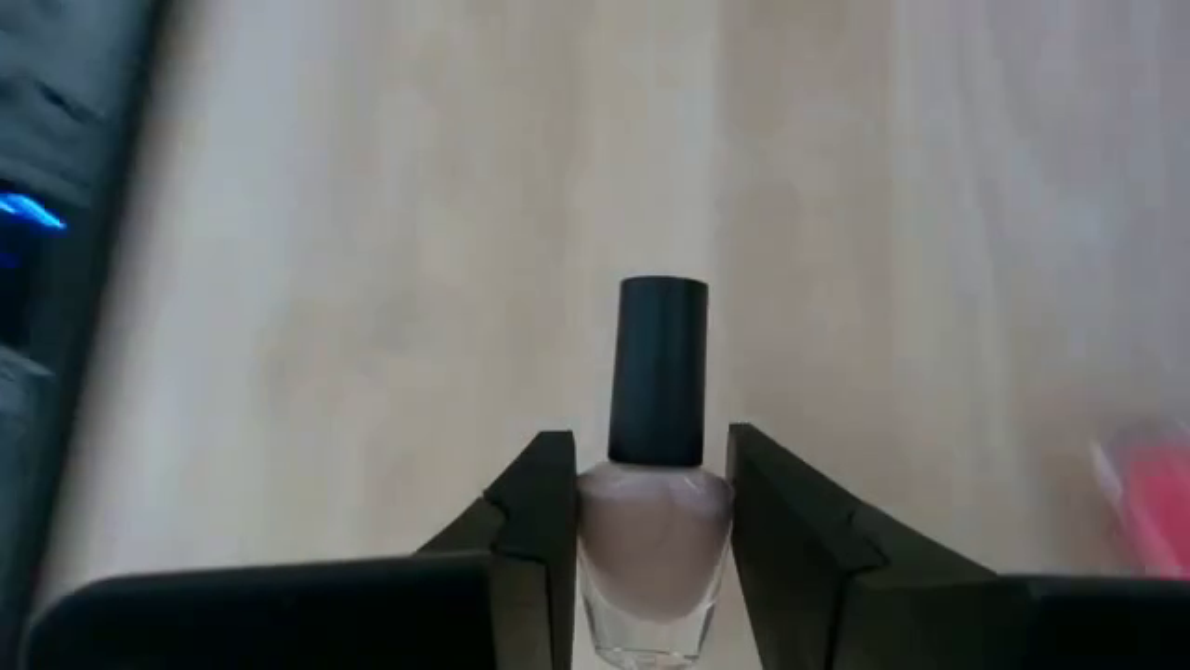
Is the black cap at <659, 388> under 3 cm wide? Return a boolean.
True
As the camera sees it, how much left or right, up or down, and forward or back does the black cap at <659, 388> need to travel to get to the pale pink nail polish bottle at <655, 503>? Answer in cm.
0.1 cm to the left, 1.7 cm down, 0.4 cm back
